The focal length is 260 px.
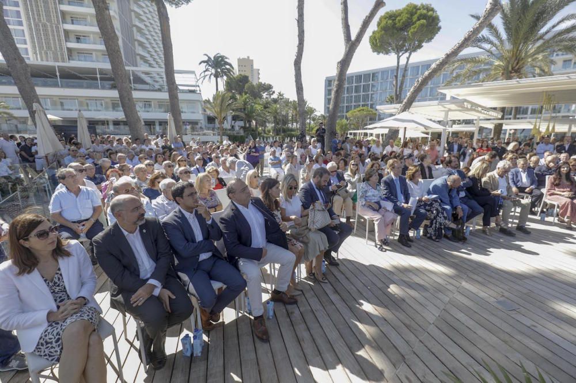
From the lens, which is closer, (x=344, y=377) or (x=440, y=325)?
(x=344, y=377)

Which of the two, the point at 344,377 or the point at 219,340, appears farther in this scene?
the point at 219,340

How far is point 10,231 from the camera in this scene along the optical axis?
6.00 ft

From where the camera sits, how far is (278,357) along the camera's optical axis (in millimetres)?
2340

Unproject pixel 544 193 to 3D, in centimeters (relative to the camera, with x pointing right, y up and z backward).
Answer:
(563, -4, -579)

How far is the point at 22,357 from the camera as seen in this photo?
229cm

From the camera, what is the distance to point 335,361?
229cm

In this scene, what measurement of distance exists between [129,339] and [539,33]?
20.5m

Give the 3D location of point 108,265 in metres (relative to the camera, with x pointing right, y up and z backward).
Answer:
(-1.47, -0.61, -2.16)

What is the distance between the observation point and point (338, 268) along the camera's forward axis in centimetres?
388

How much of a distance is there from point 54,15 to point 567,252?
168 ft

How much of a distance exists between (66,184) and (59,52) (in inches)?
1774

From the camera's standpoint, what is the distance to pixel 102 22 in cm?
1001

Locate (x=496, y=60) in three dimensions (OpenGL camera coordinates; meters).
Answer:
(12.02, 7.54, -15.20)

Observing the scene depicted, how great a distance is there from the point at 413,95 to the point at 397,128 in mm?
1693

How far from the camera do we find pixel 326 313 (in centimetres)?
290

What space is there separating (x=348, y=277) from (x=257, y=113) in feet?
119

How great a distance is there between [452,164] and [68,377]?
599 cm

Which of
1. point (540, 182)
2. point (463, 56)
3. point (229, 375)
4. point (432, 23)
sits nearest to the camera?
point (229, 375)

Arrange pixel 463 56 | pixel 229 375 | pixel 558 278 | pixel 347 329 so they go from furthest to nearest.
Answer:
pixel 463 56, pixel 558 278, pixel 347 329, pixel 229 375

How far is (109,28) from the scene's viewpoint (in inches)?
400

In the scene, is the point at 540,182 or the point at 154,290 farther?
the point at 540,182

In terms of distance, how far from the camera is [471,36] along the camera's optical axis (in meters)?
9.04
